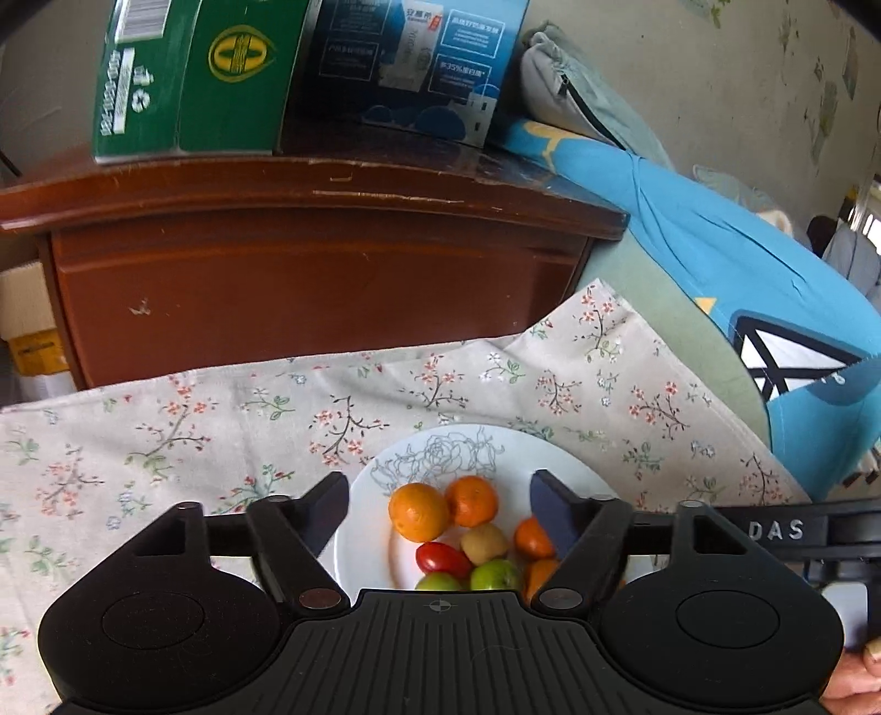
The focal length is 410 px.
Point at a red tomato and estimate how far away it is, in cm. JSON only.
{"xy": [444, 557], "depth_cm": 20.1}
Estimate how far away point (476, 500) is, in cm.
22.8
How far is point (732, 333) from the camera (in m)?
0.261
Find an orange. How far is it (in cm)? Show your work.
Location: (419, 512)
Edges: (390, 522), (448, 503)
Span in pixels = sqrt((448 - 390)^2 + (522 - 503)^2) = 61 px
Physical span: about 3.3 cm
Distance from the camera = focal length * physical span / span in pixels = 410 * 3.3 / 61 = 22.2 cm
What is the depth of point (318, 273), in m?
0.262
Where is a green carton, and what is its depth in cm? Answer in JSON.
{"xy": [188, 77], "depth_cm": 13.4}
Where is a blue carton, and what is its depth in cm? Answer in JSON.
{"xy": [408, 61], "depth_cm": 35.9}
